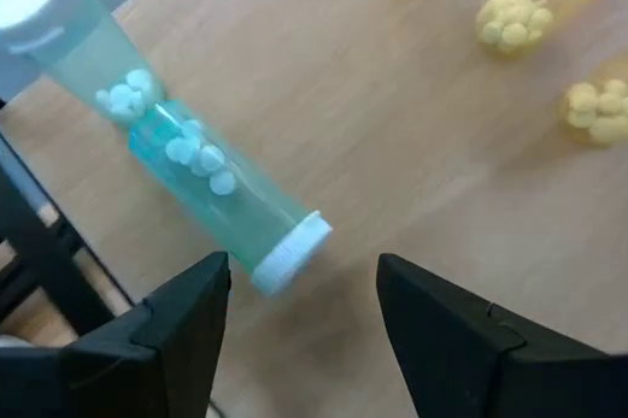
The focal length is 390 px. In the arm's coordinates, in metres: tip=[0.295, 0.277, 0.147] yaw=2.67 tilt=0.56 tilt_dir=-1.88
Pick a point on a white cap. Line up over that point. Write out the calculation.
White cap: pixel (276, 271)
Spot straight below the gripper: (311, 273)
Error right in the picture: about -0.008 m
Error up in the picture: about 0.000 m
Picture right, in the arm's axes = (cos(yaw), sin(yaw)) = (cos(2.67), sin(2.67)) = (-0.891, 0.454)
Picture up, in the arm's axes = (-sin(yaw), cos(yaw)) = (-0.454, -0.891)
Move = error right * picture right + error up * picture up = -0.008 * (-0.891, 0.454) + 0.000 * (-0.454, -0.891) = (0.007, -0.004) m
Target = tip + move = (0.295, 0.277) + (0.007, -0.004) = (0.302, 0.273) m
Distance to move = sqrt(0.007^2 + (-0.004)^2) = 0.008 m
Lined up to begin with (within 0.02 m)? 0.008 < 0.02, so yes
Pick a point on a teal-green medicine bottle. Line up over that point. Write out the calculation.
Teal-green medicine bottle: pixel (48, 21)
Spot straight below the gripper: (311, 273)
Error right in the picture: about -0.049 m
Error up in the picture: about 0.047 m
Picture right, in the arm's axes = (cos(yaw), sin(yaw)) = (cos(2.67), sin(2.67)) = (-0.891, 0.454)
Picture up, in the arm's axes = (-sin(yaw), cos(yaw)) = (-0.454, -0.891)
Move = error right * picture right + error up * picture up = -0.049 * (-0.891, 0.454) + 0.047 * (-0.454, -0.891) = (0.022, -0.064) m
Target = tip + move = (0.295, 0.277) + (0.022, -0.064) = (0.317, 0.213) m
Distance to move = sqrt(0.022^2 + (-0.064)^2) = 0.068 m
Lined up to begin with (within 0.02 m)? 0.068 >= 0.02, so no
